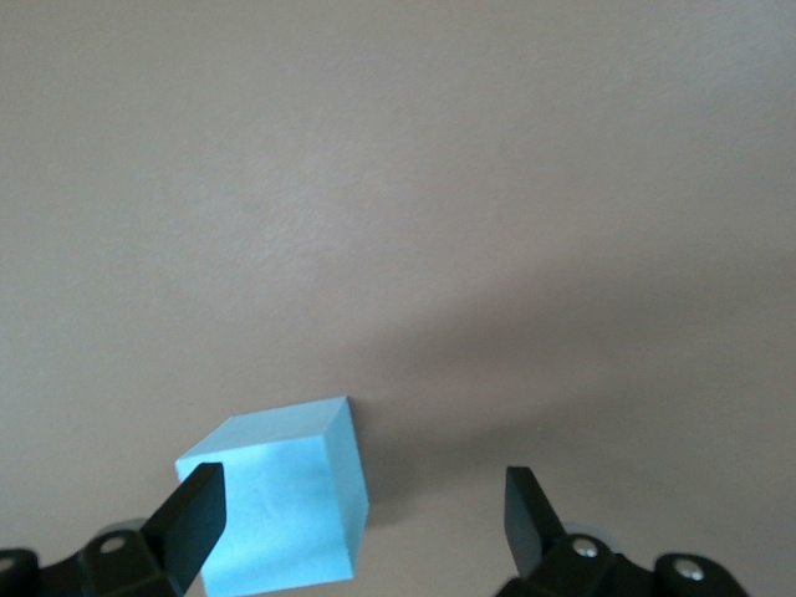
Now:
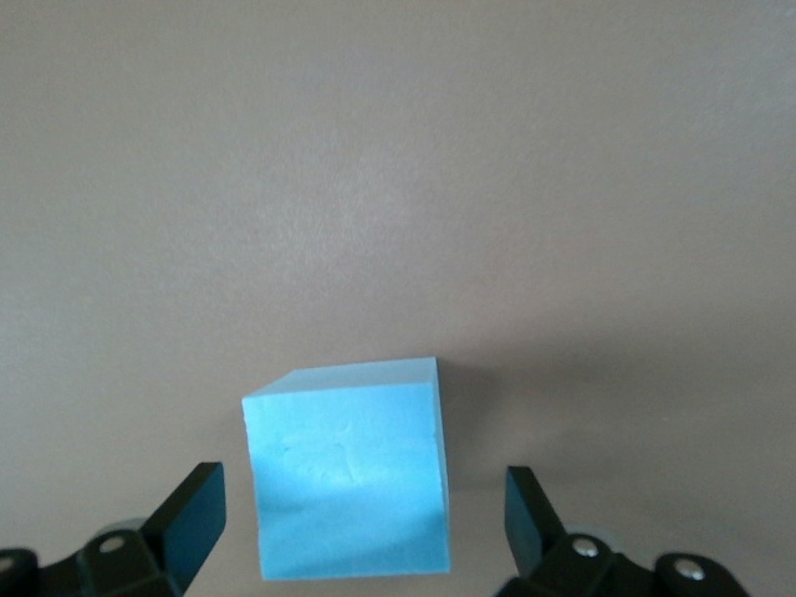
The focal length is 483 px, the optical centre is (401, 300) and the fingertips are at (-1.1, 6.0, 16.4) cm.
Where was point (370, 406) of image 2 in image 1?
[277, 457]
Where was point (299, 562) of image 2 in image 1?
[234, 587]
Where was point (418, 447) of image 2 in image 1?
[318, 486]
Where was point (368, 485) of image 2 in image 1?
[282, 518]
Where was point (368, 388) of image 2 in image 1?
[275, 443]
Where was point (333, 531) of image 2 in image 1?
[258, 556]
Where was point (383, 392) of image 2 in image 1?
[287, 445]
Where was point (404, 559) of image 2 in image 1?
[317, 572]
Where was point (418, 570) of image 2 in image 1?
[328, 579]
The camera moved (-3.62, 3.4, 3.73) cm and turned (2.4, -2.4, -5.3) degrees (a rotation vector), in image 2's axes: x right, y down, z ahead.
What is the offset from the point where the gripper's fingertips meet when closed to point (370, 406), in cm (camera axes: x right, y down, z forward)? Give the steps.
In image 1: (277, 457)
Lens distortion: small
Corrected for the turn = (277, 457) rotated by (-2.4, 2.4, 5.3) degrees = (282, 467)
Shift in x = 282 - 370 = -88 px
Pixels from centre = 282 - 401 = -119 px
Depth = (focal length * move right - pixels from centre * move ahead) / shift = (483 * (-3.62) - (-119) * 3.73) / (-88) = (-1748.46 - (-443.87)) / (-88) = -1304.59 / (-88) = 14.8 cm
Right of the camera = (x - centre x) * depth / focal length = (370 - 401) * 14.8 / 483 = -0.9 cm
Down from the camera = (y - centre y) * depth / focal length = (406 - 300) * 14.8 / 483 = 3.2 cm
From the fingertips = (right, down, depth) - fingertips = (-0.9, 3.2, 14.8) - (-1.1, 6.0, 16.4) = (0.2, -2.8, -1.6) cm
Between the fingers? no
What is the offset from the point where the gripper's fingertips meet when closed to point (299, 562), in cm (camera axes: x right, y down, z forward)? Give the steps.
In image 1: (234, 587)
Lens distortion: small
Corrected for the turn = (234, 587) rotated by (-2.4, 2.4, 5.3) degrees = (226, 594)
Shift in x = 226 - 299 = -73 px
Pixels from centre = 226 - 401 = -175 px
Depth = (focal length * move right - pixels from centre * move ahead) / shift = (483 * (-3.62) - (-175) * 3.73) / (-73) = (-1748.46 - (-652.75)) / (-73) = -1095.71 / (-73) = 15.0 cm
Right of the camera = (x - centre x) * depth / focal length = (299 - 401) * 15.0 / 483 = -3.2 cm
Down from the camera = (y - centre y) * depth / focal length = (562 - 300) * 15.0 / 483 = 8.1 cm
From the fingertips = (right, down, depth) - fingertips = (-3.2, 8.1, 15.0) - (-1.1, 6.0, 16.4) = (-2.1, 2.1, -1.4) cm
Between the fingers? no
